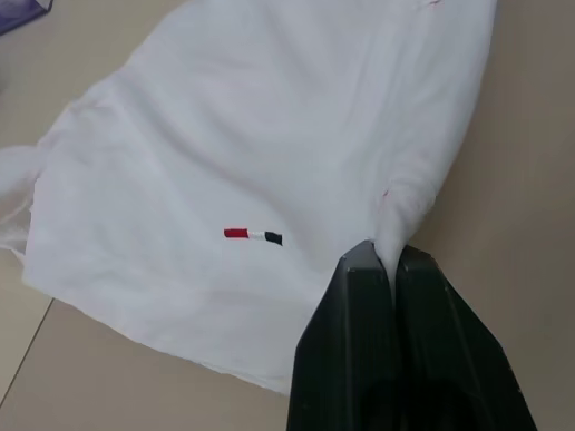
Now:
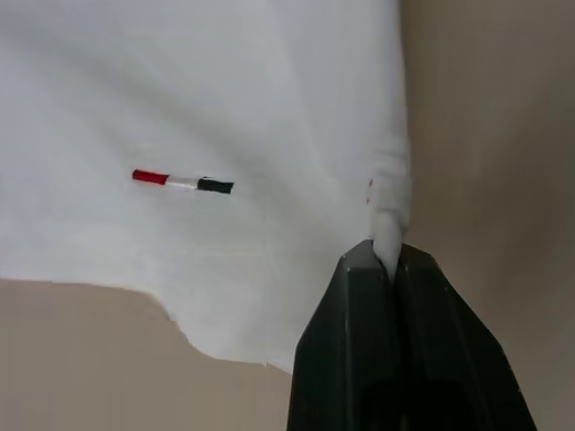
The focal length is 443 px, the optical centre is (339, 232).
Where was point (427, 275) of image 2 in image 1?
on the gripper
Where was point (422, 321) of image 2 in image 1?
on the gripper
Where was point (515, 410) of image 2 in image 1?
on the gripper
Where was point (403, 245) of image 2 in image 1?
on the gripper
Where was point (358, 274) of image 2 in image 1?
on the gripper
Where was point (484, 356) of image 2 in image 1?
on the gripper
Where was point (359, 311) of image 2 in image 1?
on the gripper
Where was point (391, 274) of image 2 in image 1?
on the gripper
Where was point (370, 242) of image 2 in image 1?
on the gripper
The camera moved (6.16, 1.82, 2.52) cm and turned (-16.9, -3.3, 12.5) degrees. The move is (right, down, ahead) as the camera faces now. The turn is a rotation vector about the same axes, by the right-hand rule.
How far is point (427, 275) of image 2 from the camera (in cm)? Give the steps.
In image 1: it moves with the camera, so can't triangulate
Depth by eye: about 7.4 cm
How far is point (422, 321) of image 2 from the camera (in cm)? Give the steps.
In image 1: it moves with the camera, so can't triangulate
Depth by eye: about 6.7 cm
